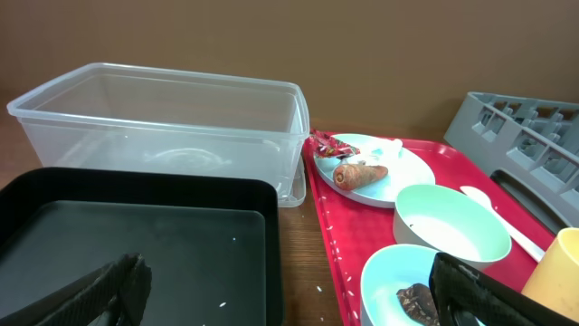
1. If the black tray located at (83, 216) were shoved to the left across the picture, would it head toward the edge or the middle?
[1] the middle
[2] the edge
2
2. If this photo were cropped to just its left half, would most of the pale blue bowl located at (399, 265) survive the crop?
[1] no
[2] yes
1
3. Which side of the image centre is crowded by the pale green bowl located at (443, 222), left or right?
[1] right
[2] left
1
